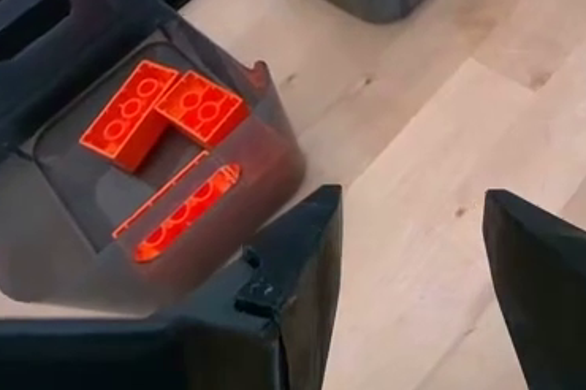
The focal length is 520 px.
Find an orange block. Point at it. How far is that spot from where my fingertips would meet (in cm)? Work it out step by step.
Where the fingertips would meet: at (411, 219), depth ≈ 11.0 cm
Orange block: at (125, 130), depth ≈ 29.7 cm
Forward = object depth - fingertip depth = 29.7 - 11.0 = 18.7 cm
Right of the fingertips ≈ -14.8 cm
Down from the fingertips ≈ -1.8 cm
Distance = √(forward² + right² + down²) = √(18.7² + (-14.8)² + (-1.8)²) = 23.9 cm
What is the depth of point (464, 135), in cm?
27.9
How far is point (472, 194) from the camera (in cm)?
26.1
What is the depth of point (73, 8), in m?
0.322
